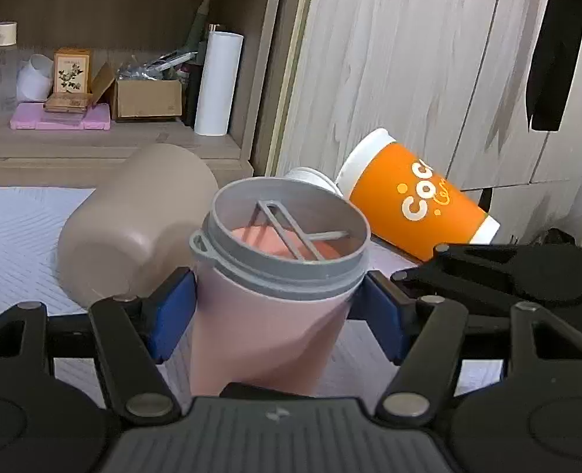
How far into the scene is the spot at x=201, y=330, counting from the camera? Answer in centimeters.
roughly 15.3 cm
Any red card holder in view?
no
How far is the spot at x=469, y=131 from me, looking through this camera? Answer in centimeters.
roughly 79.7 cm
